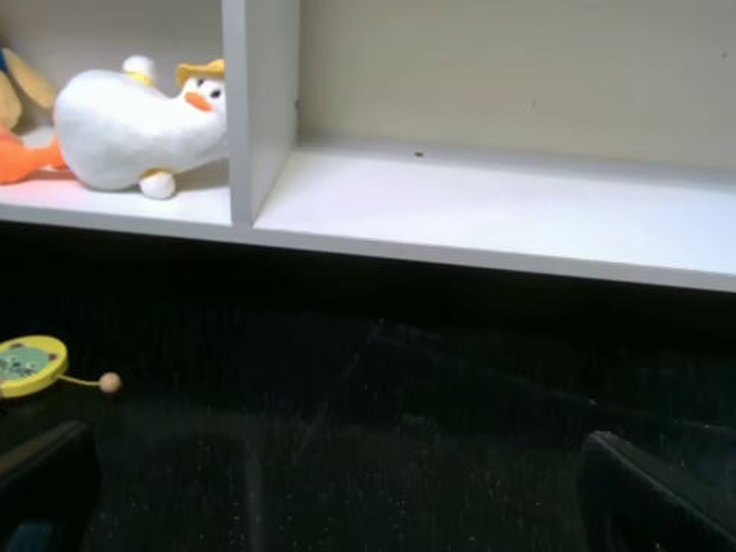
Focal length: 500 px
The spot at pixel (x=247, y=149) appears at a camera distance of 11.3 inches.
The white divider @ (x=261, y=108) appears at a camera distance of 12.0 inches.
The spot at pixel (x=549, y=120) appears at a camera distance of 17.9 inches.
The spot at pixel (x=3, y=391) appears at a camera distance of 11.0 inches.
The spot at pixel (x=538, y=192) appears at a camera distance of 15.7 inches.
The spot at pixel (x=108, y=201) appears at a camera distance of 12.6 inches.
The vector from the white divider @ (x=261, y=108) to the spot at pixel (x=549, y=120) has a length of 10.8 inches.
